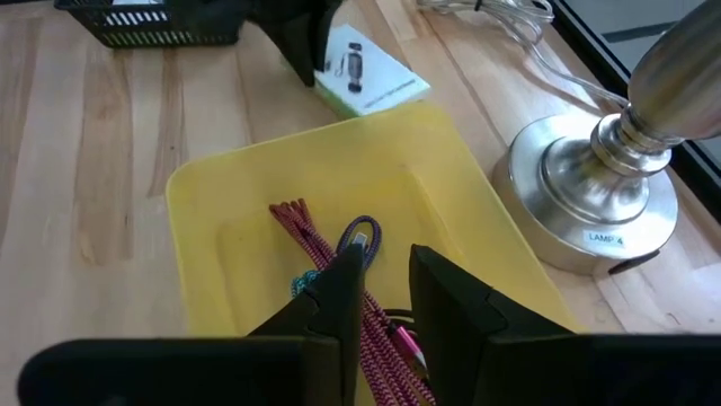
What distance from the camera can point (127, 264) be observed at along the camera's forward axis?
253mm

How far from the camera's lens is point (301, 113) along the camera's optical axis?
327 mm

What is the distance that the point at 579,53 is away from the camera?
0.38 metres

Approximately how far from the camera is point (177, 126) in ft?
1.03

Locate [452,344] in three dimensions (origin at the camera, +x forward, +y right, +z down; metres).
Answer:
(0.074, 0.019, 0.029)

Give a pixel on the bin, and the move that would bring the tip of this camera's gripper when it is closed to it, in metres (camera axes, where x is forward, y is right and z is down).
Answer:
(225, 214), offset (0.150, -0.105, -0.010)

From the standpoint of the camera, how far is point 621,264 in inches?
9.92

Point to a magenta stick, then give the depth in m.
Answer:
[321,250], 0.251 m

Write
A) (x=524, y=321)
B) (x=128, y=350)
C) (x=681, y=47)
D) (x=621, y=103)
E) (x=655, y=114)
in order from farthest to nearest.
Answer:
1. (x=621, y=103)
2. (x=655, y=114)
3. (x=681, y=47)
4. (x=524, y=321)
5. (x=128, y=350)

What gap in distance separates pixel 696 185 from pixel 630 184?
123 millimetres

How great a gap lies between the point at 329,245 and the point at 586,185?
18.2cm

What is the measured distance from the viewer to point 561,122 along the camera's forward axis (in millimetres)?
294

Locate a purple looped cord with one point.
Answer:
(359,235)

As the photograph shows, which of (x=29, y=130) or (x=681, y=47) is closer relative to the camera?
(x=681, y=47)

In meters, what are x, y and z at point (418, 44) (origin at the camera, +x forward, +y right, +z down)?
(0.381, 0.063, -0.166)

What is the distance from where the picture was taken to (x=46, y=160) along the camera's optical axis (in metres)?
0.29

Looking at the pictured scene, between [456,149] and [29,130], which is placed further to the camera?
[29,130]

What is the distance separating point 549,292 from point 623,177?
10.2cm

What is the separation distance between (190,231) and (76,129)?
7.22 inches

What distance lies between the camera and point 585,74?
372mm
